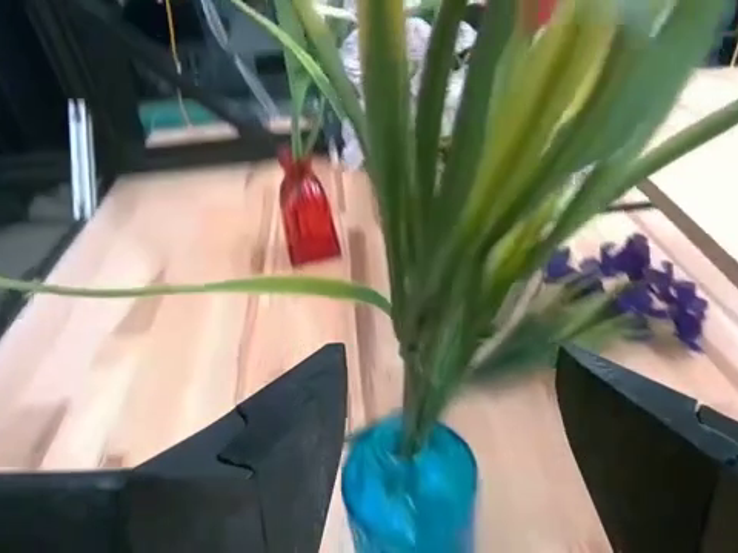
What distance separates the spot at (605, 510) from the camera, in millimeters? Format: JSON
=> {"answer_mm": 81}
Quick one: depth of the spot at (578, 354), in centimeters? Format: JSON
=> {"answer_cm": 9.3}
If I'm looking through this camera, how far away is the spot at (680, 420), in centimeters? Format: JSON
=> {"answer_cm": 6.6}
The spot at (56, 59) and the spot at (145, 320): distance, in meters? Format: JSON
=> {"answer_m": 0.391}
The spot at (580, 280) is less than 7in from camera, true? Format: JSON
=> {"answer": false}
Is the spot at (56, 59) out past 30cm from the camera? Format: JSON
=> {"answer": true}
